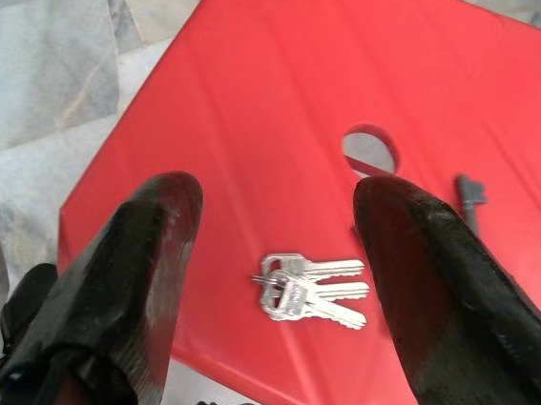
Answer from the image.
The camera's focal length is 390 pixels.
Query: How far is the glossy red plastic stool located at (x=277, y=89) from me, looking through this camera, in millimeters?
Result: 203 millimeters
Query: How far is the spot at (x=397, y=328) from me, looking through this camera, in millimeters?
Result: 77 millimeters
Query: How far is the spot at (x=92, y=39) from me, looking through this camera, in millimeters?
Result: 729 millimeters
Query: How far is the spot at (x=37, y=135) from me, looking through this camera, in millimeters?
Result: 664 millimeters
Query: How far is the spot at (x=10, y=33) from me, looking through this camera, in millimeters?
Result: 730 millimeters
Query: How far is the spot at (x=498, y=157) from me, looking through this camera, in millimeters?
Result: 196 millimeters
